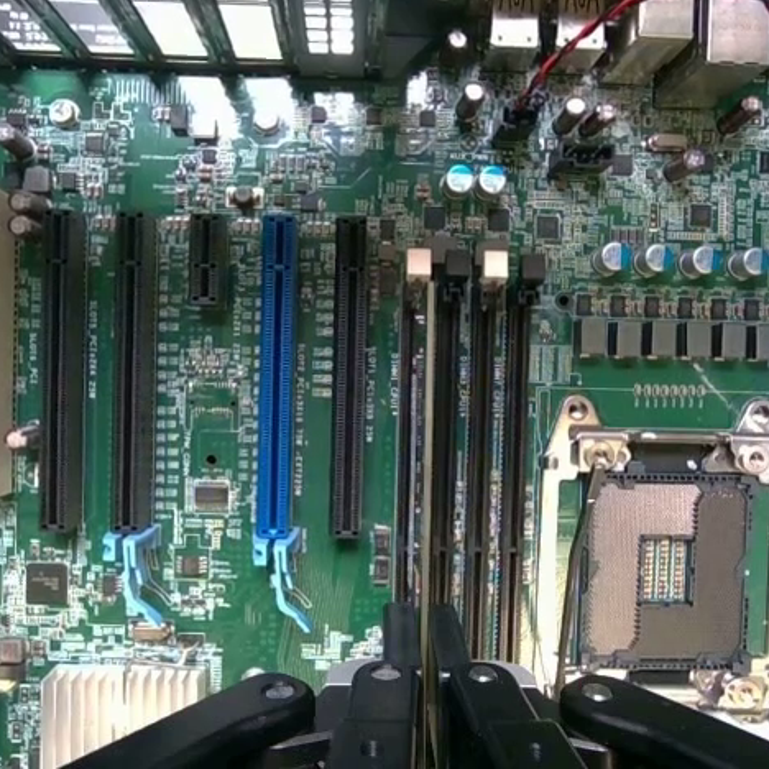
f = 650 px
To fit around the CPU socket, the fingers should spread 0.049 meters.
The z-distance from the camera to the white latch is 0.171 meters.
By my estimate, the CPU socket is 0.192 meters from the camera.
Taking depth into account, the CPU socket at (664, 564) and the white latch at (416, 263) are 0.116 meters apart.
